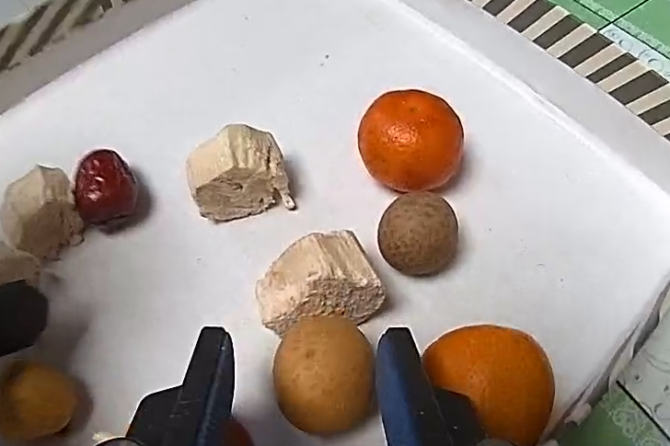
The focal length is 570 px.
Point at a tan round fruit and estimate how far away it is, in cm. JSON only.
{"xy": [324, 375], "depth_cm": 12.5}
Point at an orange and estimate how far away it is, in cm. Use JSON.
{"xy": [494, 383], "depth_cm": 11.0}
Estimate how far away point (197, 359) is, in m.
0.106
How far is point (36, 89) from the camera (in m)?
0.221
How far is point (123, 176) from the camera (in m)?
0.174
